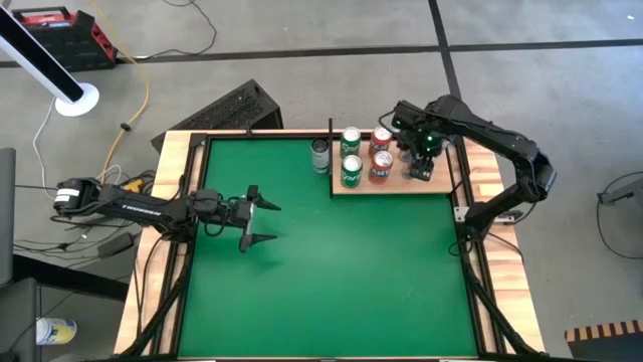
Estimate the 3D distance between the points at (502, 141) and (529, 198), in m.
0.147
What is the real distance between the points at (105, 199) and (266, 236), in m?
0.385
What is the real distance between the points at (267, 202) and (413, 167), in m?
0.410
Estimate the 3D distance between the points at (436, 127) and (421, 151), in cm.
15.5
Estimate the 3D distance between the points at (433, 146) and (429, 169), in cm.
6.9
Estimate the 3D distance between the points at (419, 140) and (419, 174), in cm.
8.8
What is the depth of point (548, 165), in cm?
68.2
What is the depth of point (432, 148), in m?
0.799
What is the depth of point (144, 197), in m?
0.780
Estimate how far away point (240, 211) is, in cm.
81.2
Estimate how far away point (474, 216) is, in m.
0.893
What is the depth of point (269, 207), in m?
0.918
